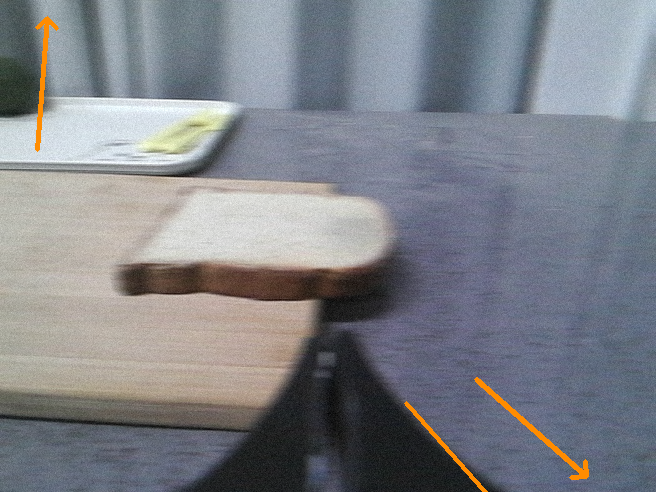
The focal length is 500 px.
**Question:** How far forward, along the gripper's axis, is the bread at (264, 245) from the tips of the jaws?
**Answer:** Close to 0.158 m.

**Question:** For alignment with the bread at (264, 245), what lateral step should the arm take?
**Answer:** Around 0.037 m left.

